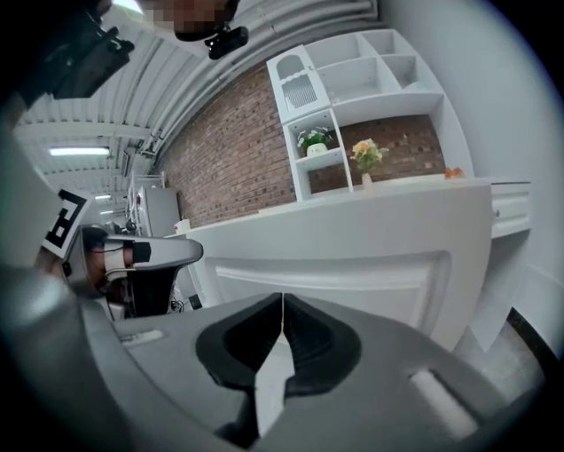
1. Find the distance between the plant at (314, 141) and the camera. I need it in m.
0.68 m.
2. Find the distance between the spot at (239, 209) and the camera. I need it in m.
1.34 m.
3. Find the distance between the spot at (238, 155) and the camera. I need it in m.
1.24 m.
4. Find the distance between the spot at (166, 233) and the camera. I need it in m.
1.65 m.
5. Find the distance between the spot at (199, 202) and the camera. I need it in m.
1.65 m.
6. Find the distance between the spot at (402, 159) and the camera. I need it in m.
0.66 m.
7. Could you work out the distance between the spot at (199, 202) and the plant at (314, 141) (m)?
1.64 m.
